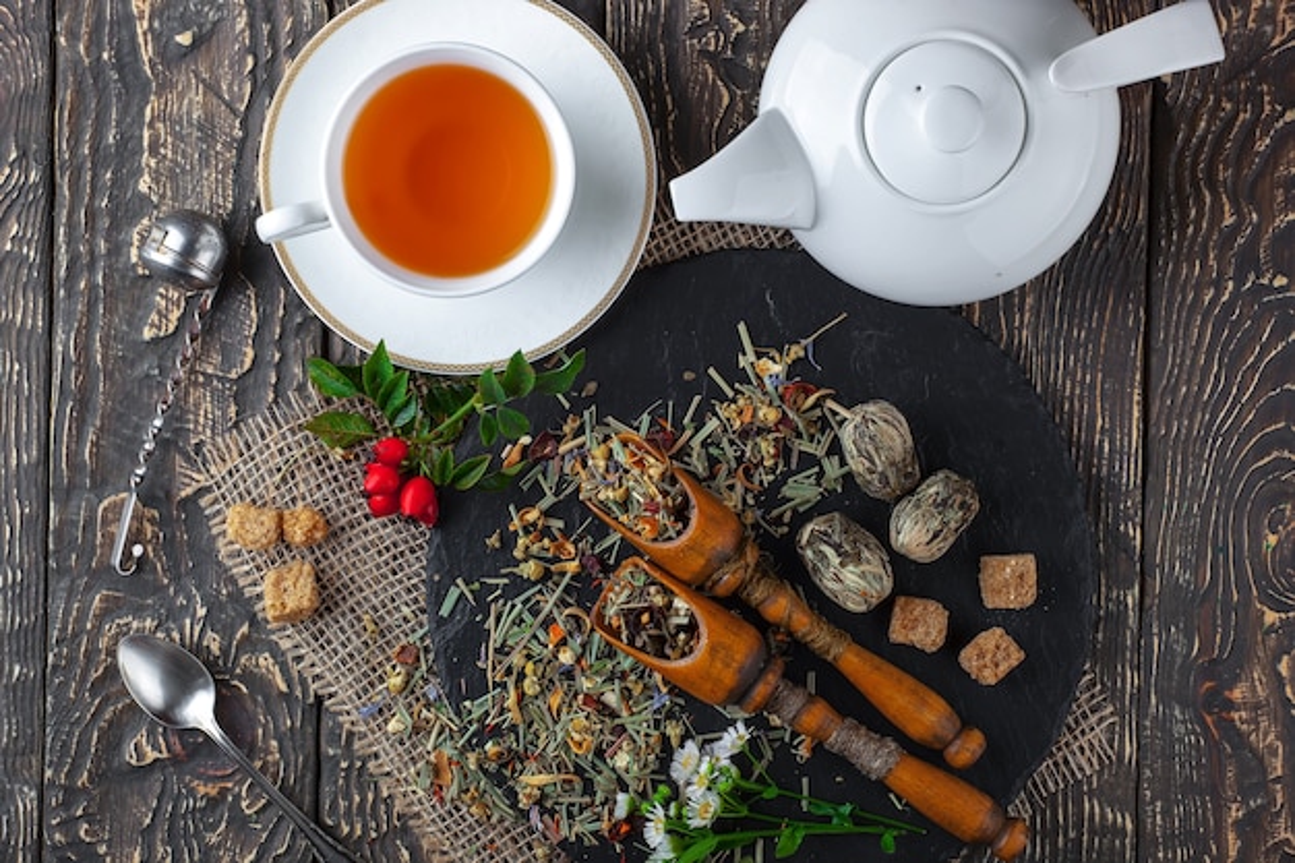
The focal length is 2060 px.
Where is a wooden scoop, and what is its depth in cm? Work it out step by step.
Pixel: (780, 605)
Endpoints: (623, 439), (975, 758)
Size in the image = √((975 - 623)² + (758 - 439)²) = 475 px
Actual size ≈ 18.4 cm
Distance = focal length · actual size / size in the image = 2060 · 18.4 / 475 = 79.8 cm
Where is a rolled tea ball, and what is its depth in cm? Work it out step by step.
Pixel: (845, 561)
Endpoints: (807, 522), (880, 601)
Size in the image = √((880 - 807)² + (601 - 522)²) = 108 px
Actual size ≈ 4.2 cm
Distance = focal length · actual size / size in the image = 2060 · 4.2 / 108 = 80.1 cm
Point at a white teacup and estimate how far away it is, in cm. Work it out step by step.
Pixel: (439, 172)
Endpoints: (257, 222), (567, 135)
Size in the image = √((567 - 257)² + (222 - 135)²) = 322 px
Actual size ≈ 12.1 cm
Distance = focal length · actual size / size in the image = 2060 · 12.1 / 322 = 77.4 cm
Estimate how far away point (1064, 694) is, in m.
0.825
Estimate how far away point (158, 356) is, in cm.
84.9
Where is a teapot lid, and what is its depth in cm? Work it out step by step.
Pixel: (944, 123)
Endpoints: (900, 193), (989, 52)
Size in the image = √((989 - 900)² + (193 - 52)²) = 167 px
Actual size ≈ 5.5 cm
Distance = focal length · actual size / size in the image = 2060 · 5.5 / 167 = 67.8 cm
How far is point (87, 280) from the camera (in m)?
0.851
